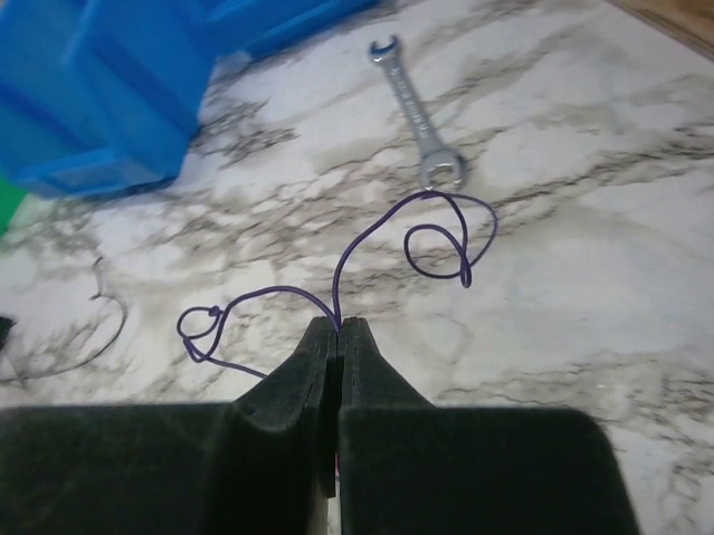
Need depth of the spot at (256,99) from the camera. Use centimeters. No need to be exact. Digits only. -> 37
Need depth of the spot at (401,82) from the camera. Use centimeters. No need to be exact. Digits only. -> 31
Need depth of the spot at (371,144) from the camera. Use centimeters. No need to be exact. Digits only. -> 30
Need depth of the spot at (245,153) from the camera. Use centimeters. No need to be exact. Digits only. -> 35
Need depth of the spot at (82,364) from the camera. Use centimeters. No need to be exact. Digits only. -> 34
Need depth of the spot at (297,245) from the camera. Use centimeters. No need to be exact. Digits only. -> 29
